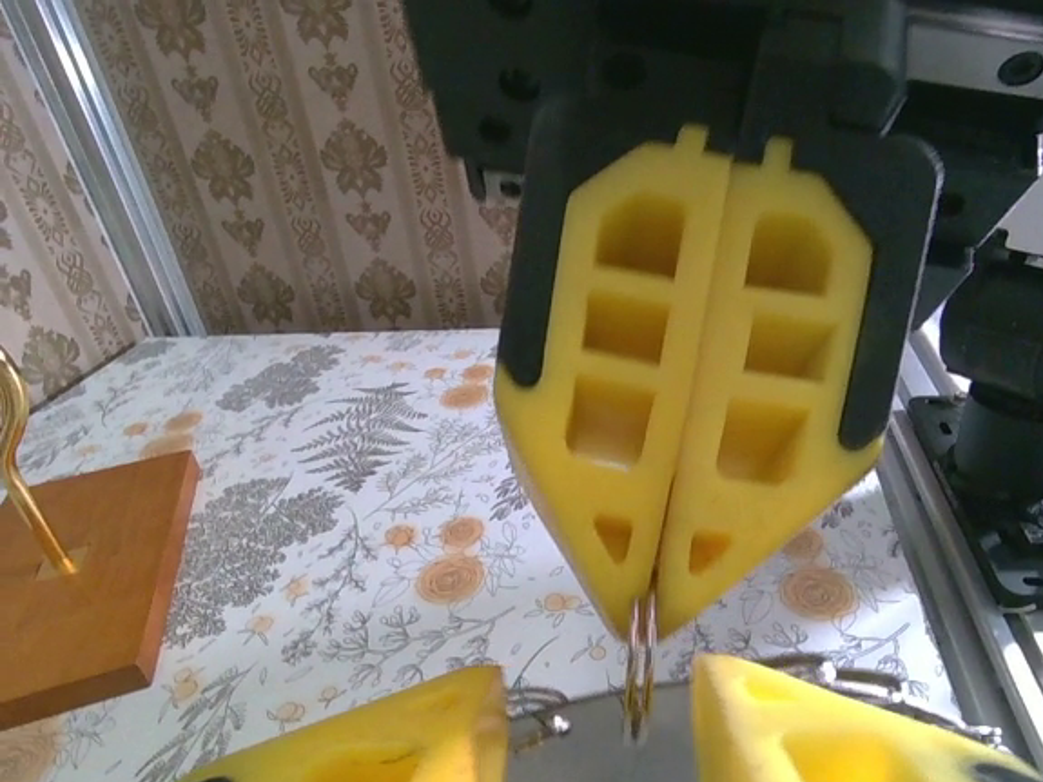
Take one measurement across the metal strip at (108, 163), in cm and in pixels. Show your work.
True size ≈ 5.5 cm
Edge pixels: (80, 177), (133, 153)
Apparent size = √((133 − 80)² + (177 − 153)²) = 58 px
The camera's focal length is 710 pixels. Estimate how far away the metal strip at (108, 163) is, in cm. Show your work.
Depth = focal length × true size / apparent size = 710 × 5.5 / 58 = 67.3 cm
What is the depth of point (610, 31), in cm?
9.5
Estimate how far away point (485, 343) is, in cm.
67.1
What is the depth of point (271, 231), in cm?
73.9
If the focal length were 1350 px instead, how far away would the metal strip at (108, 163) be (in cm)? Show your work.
Depth = focal length × true size / apparent size = 1350 × 5.5 / 58 = 128.0 cm
